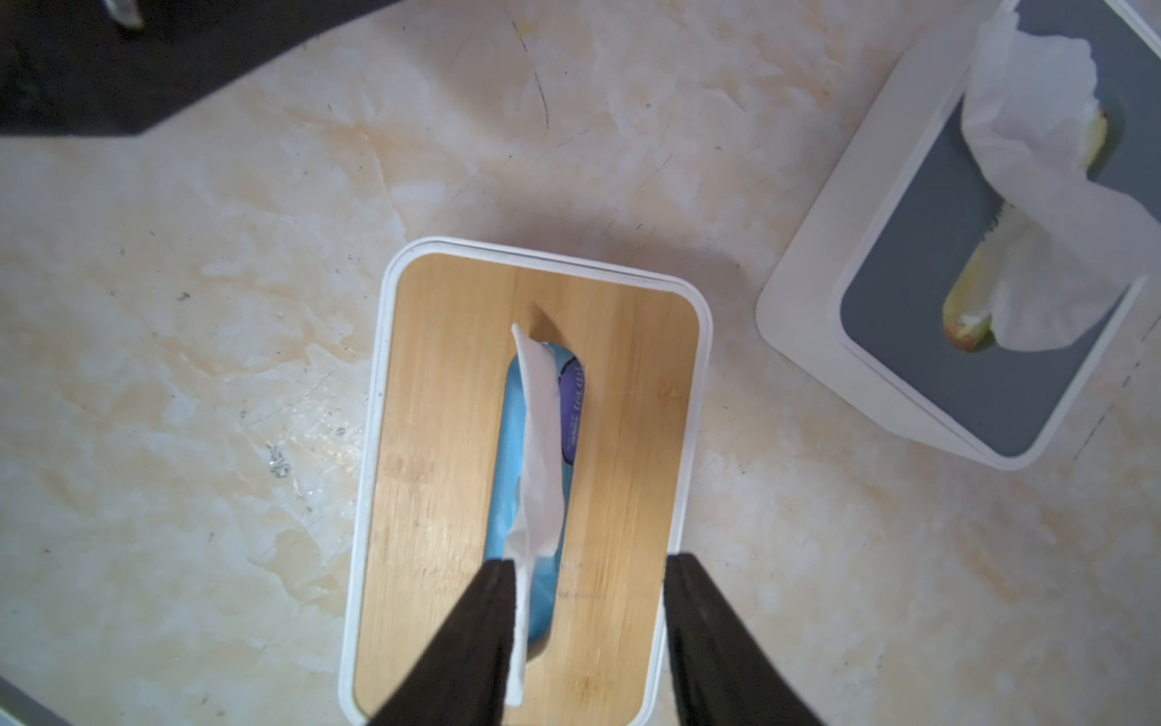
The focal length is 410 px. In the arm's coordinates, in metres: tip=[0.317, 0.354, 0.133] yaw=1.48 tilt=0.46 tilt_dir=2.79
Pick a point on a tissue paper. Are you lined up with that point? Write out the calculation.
Tissue paper: at (534, 538)
Going straight down, the gripper lands at: (566, 499)
Error right in the image ≈ -0.012 m
Error up in the image ≈ -0.010 m
Image right, in the arm's axes = (cos(yaw), sin(yaw)) = (cos(1.48), sin(1.48)) = (0.091, 0.996)
Image up, in the arm's axes = (-sin(yaw), cos(yaw)) = (-0.996, 0.091)
Move = error right × image right + error up × image up = -0.012 × (0.091, 0.996) + (-0.010) × (-0.996, 0.091) = (0.009, -0.013) m
Target = tip + move = (0.317, 0.354) + (0.009, -0.013) = (0.326, 0.341) m
Distance to move = √(0.009² + (-0.013)²) = 0.016 m
Lined up (within 0.02 m)? 0.016 < 0.02, so yes
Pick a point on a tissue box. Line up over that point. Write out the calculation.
Tissue box: at (901, 215)
Going straight down, the gripper lands at: (566, 499)
Error right in the image ≈ 0.134 m
Error up in the image ≈ 0.103 m
Image right, in the arm's axes = (cos(yaw), sin(yaw)) = (cos(1.48), sin(1.48)) = (0.091, 0.996)
Image up, in the arm's axes = (-sin(yaw), cos(yaw)) = (-0.996, 0.091)
Move = error right × image right + error up × image up = 0.134 × (0.091, 0.996) + 0.103 × (-0.996, 0.091) = (-0.090, 0.143) m
Target = tip + move = (0.317, 0.354) + (-0.090, 0.143) = (0.227, 0.497) m
Distance to move = √((-0.090)² + 0.143²) = 0.169 m
Lined up before moving (within 0.02 m)? 0.169 ≥ 0.02, so no
